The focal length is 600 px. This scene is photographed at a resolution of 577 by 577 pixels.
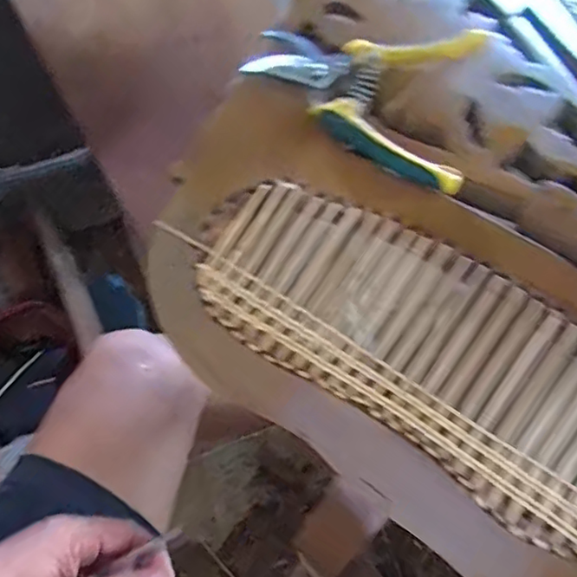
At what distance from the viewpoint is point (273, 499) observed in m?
0.88

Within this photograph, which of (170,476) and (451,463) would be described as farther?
(170,476)

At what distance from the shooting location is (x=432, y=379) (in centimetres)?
41.0

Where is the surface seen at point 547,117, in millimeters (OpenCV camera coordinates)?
(204, -134, 470)

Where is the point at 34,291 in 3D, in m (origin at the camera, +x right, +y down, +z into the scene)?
(-0.409, 0.005, 0.960)

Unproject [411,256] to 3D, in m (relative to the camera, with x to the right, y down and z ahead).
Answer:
(0.088, -0.023, 0.428)

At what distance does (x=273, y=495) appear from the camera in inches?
34.58

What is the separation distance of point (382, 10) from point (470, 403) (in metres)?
0.32

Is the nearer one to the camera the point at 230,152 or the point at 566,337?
the point at 566,337

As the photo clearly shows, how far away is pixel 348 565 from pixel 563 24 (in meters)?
0.69

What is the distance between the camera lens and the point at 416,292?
1.386ft

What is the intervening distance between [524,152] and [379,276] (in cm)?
15.4

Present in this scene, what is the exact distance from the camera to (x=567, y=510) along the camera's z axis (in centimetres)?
37.8

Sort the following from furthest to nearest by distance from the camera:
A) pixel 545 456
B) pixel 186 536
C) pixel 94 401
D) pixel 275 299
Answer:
pixel 186 536 → pixel 94 401 → pixel 275 299 → pixel 545 456

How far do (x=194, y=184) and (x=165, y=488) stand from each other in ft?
0.89

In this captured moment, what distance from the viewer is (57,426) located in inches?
19.49

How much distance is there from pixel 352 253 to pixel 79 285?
717 mm

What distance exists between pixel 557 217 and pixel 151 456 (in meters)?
0.38

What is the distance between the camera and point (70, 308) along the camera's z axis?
973 mm

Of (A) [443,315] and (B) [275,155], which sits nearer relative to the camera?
(A) [443,315]

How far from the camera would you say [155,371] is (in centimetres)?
51.8

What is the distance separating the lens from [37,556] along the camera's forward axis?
350mm

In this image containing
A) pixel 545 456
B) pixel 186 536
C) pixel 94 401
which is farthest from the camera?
pixel 186 536
